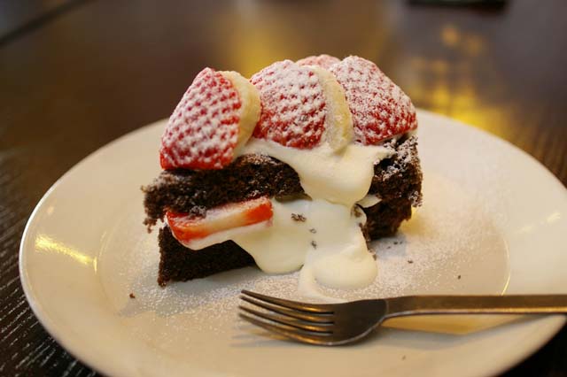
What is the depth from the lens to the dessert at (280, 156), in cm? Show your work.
Edge pixels: (144, 188), (422, 188)
Real span parallel to the image plane ≈ 12.2 cm
Span in pixels = 422 - 144 = 278 px
Focal length ≈ 820 px
Depth = focal length · real span / span in pixels = 820 · 12.2 / 278 = 36.0 cm
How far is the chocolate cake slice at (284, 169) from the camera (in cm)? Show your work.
Edge pixels: (144, 189), (421, 187)
Real span parallel to the image plane ≈ 12.1 cm
Span in pixels = √((421 - 144)² + (189 - 187)²) = 277 px
Depth = focal length · real span / span in pixels = 820 · 12.1 / 277 = 35.8 cm
